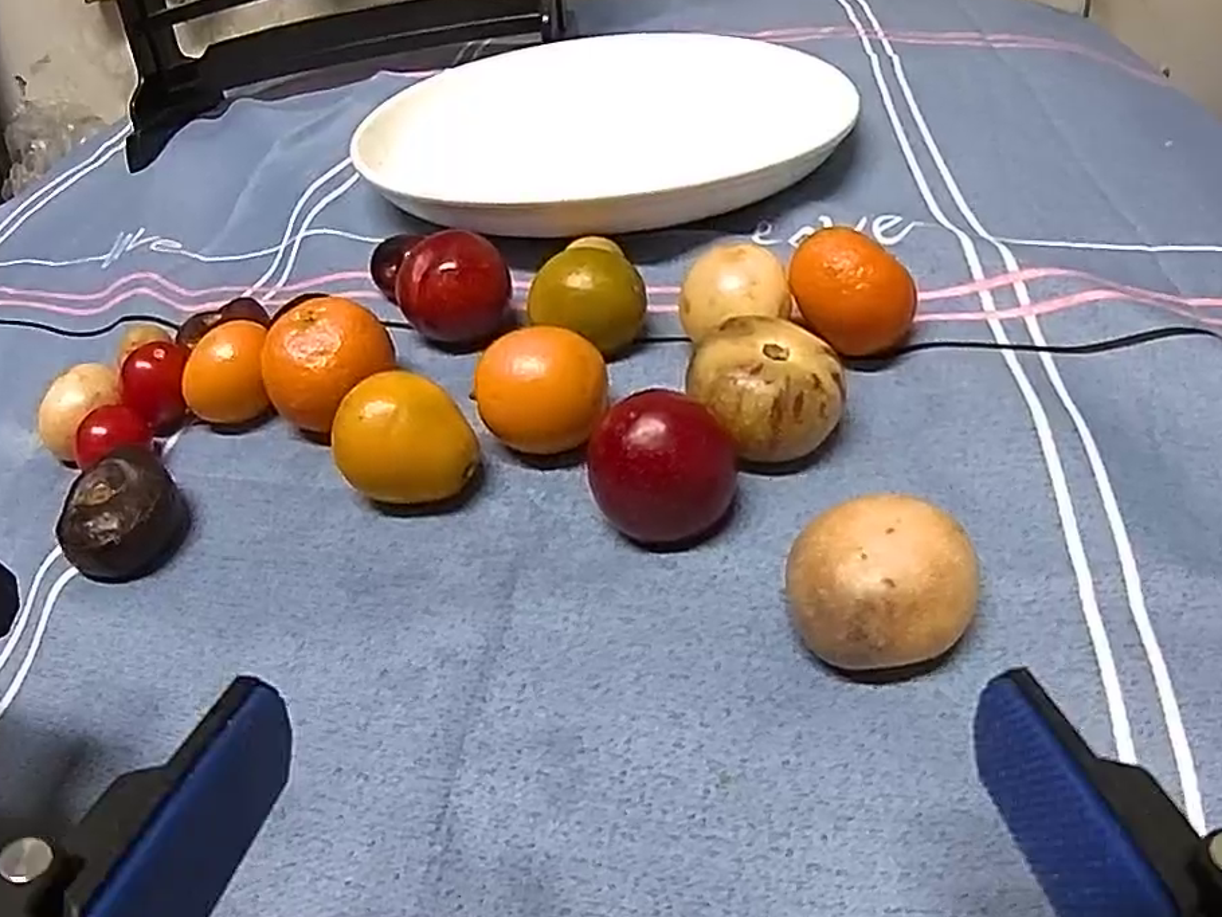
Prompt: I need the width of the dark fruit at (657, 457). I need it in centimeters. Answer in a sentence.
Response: I'd put it at 3.7 cm.

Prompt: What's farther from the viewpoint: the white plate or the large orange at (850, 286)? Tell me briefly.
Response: Probably the white plate.

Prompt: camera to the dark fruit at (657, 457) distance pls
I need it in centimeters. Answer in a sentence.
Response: The depth is 20.0 cm.

